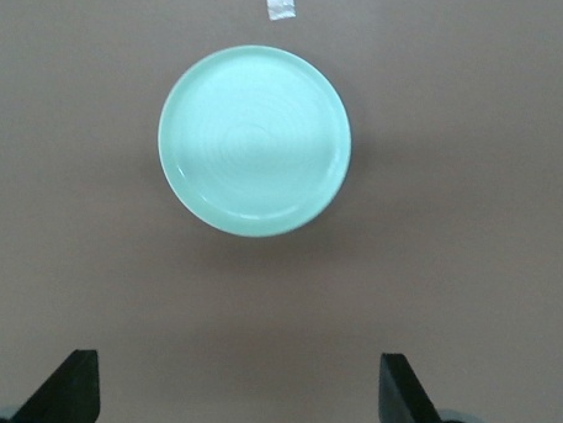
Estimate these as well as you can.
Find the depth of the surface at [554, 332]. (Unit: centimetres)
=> 53.1 cm
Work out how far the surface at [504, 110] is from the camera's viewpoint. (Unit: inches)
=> 18.1 in
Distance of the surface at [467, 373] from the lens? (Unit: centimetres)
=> 54.7 cm
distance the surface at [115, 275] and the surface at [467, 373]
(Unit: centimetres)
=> 40.5 cm
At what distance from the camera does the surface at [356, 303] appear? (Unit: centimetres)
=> 52.4 cm
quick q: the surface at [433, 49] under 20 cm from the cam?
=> nope
